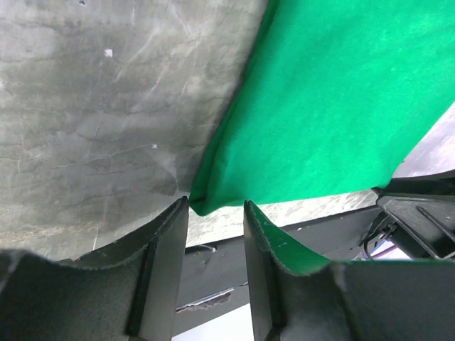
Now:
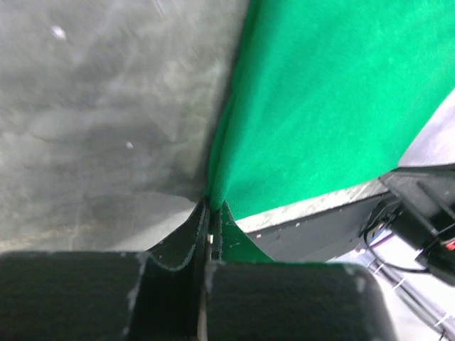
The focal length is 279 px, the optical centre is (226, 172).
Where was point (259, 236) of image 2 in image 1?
hidden
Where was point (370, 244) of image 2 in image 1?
[370, 254]
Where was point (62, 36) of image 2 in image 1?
[111, 55]
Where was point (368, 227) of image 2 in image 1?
[369, 237]
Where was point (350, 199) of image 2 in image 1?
[351, 208]
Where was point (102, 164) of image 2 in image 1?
[130, 161]
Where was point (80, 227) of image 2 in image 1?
[107, 216]
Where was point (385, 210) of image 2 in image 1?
[386, 221]
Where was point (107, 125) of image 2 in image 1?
[138, 128]
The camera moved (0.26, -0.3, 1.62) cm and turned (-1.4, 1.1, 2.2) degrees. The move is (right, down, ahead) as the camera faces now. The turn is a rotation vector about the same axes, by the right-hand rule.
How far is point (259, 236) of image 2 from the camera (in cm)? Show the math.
In image 1: hidden, so can't triangulate
Estimated depth ≈ 22.7 cm
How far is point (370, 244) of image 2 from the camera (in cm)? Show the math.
In image 1: (370, 254)
Lens distortion: small
Without the rotation = (370, 254) rotated by (1.4, -1.1, -2.2) degrees = (365, 241)
Parallax in x = 365 - 370 = -5 px, too small to triangulate
Estimated depth ≈ 44.7 cm
